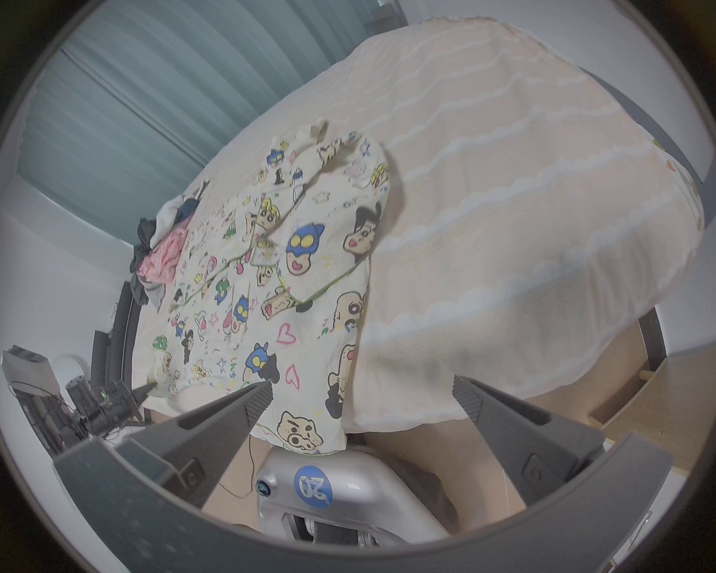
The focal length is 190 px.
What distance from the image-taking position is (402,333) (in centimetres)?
14.8

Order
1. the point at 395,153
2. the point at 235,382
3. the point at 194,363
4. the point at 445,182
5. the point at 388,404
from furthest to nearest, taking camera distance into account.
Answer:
the point at 194,363 → the point at 395,153 → the point at 235,382 → the point at 445,182 → the point at 388,404

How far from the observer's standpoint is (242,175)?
44.8 centimetres

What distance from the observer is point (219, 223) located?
0.37 meters

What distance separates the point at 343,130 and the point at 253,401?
15.37 inches

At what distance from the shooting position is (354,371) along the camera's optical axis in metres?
0.15

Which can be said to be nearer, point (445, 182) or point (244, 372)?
point (445, 182)

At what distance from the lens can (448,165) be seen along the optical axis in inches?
6.51

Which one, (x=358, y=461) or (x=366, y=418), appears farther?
(x=358, y=461)

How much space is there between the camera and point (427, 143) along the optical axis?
0.620 feet

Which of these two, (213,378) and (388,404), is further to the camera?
(213,378)

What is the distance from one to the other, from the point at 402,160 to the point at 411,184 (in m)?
0.05

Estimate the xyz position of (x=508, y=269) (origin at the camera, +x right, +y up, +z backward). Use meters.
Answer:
(0.110, 0.013, -0.118)

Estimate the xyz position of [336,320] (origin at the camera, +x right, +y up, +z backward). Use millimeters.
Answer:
(-17, -28, -157)

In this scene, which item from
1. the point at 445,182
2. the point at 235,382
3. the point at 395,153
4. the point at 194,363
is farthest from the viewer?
the point at 194,363

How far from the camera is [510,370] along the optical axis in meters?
0.11

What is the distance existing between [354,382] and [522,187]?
222 millimetres

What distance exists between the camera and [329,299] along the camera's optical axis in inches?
6.90

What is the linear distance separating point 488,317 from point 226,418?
0.16 meters

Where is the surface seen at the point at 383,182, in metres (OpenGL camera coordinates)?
(0.024, 0.099, -0.169)

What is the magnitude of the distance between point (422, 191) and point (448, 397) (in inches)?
7.38

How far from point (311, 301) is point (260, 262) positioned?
8.7 cm

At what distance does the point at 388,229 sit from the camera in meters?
0.18
